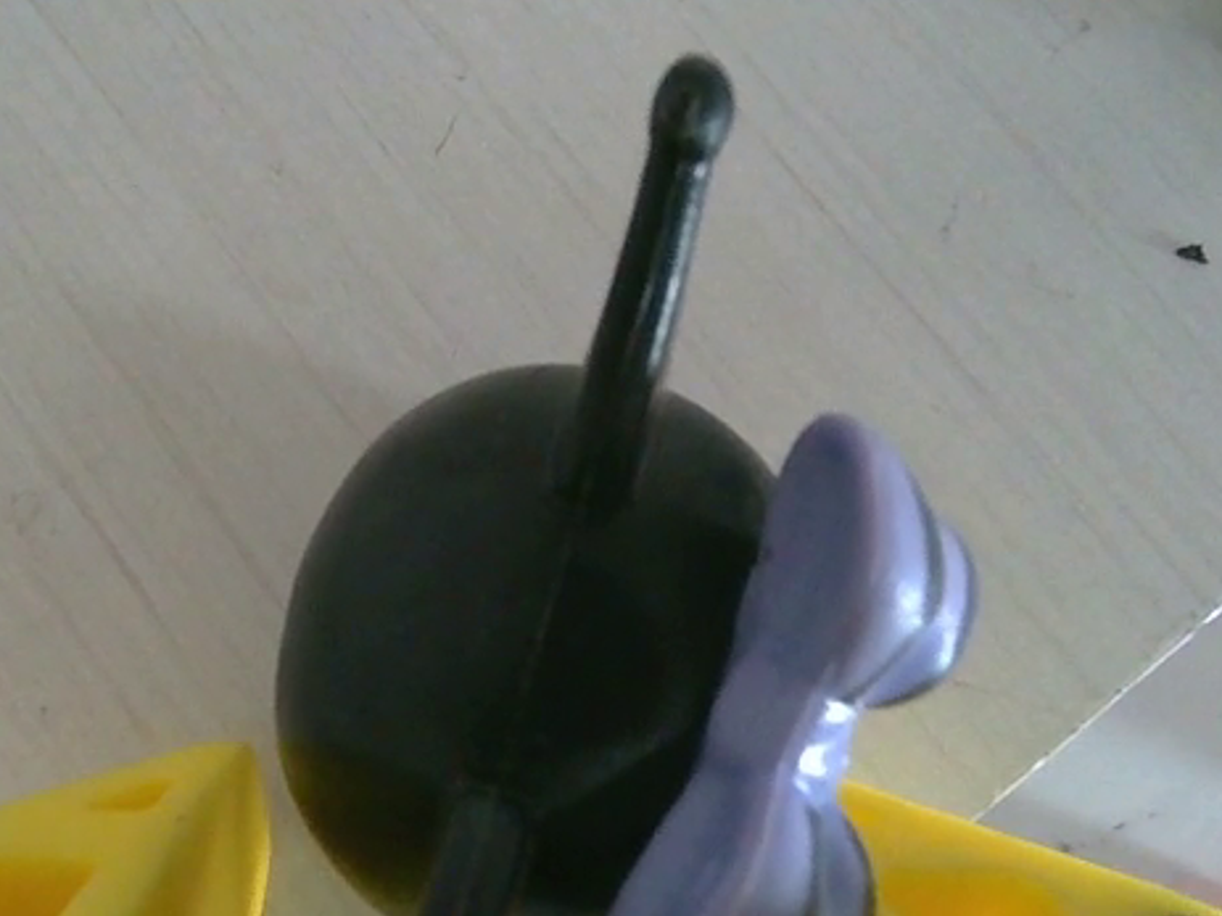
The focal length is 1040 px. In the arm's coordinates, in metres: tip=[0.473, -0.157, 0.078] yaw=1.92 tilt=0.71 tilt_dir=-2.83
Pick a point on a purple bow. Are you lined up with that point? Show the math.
Purple bow: at (764, 801)
Where the gripper would land if lowered vertically: (484, 805)
Gap right in the image ≈ 0.015 m
Gap up in the image ≈ 0.005 m
Image right, in the arm's axes = (cos(yaw), sin(yaw)) = (cos(1.92), sin(1.92)) = (-0.342, 0.940)
Image up, in the arm's axes = (-sin(yaw), cos(yaw)) = (-0.940, -0.342)
Move = gap right × image right + gap up × image up = 0.015 × (-0.342, 0.940) + 0.005 × (-0.940, -0.342) = (-0.010, 0.012) m
Target = tip + move = (0.473, -0.157) + (-0.010, 0.012) = (0.463, -0.145) m
Distance to move = √((-0.010)² + 0.012²) = 0.016 m
Lined up (within 0.02 m)? 0.016 < 0.02, so yes
